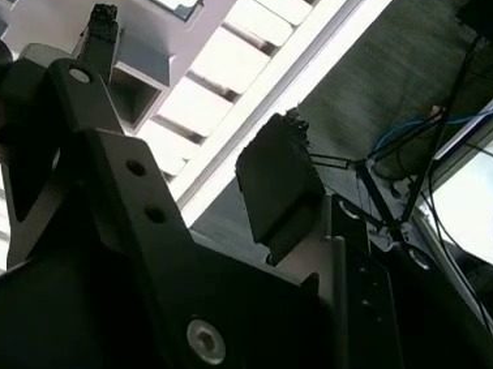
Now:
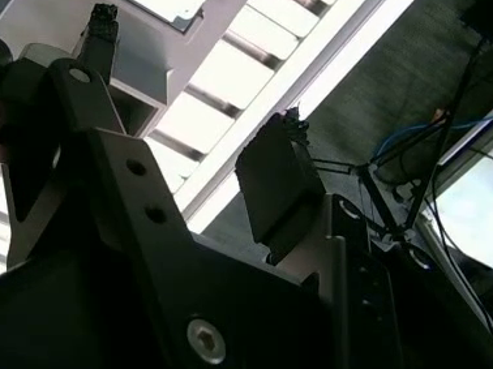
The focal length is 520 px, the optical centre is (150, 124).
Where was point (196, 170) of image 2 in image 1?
[196, 152]
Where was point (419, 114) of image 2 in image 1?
[415, 110]
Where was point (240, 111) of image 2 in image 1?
[238, 96]
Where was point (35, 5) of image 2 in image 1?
out of view
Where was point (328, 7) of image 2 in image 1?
out of view
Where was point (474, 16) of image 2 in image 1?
[469, 13]
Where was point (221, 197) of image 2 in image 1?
[220, 178]
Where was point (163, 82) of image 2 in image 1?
[166, 67]
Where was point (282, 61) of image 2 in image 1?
[277, 48]
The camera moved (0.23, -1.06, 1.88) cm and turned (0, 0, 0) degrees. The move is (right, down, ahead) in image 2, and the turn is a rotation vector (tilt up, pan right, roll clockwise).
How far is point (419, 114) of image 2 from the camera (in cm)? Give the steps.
Match in image 1: (415, 110)
Lens distortion: small
Corrected for the turn = (415, 110) rotated by (0, 0, 0) degrees = (415, 110)
Shift in x = 415 - 419 = -4 px, too small to triangulate
Depth ≈ 131.0 cm
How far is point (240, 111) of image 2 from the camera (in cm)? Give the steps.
Match in image 1: (238, 96)
Lens distortion: small
Corrected for the turn = (238, 96) rotated by (0, 0, 0) degrees = (238, 96)
Shift in y = 96 - 111 = -15 px
Pixels from centre = 96 - 124 = -28 px
Depth = (focal length · move down - pixels from centre · move ahead) / shift = (520 · (-1.06) - (-28) · 1.88) / (-15) = (-551.2 - (-52.64)) / (-15) = -498.56 / (-15) = 33.2 cm
